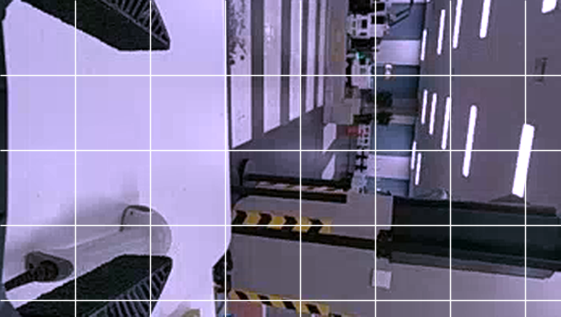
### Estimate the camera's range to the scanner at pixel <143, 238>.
44 centimetres

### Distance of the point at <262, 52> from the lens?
317 centimetres

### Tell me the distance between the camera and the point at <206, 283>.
84 centimetres

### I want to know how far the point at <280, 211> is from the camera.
271 centimetres

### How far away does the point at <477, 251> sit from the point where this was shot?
149 centimetres

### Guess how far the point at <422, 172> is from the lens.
1108 centimetres

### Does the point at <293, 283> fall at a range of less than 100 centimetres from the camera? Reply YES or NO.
NO

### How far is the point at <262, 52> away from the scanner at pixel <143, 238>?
293 centimetres

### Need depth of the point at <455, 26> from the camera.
792 centimetres

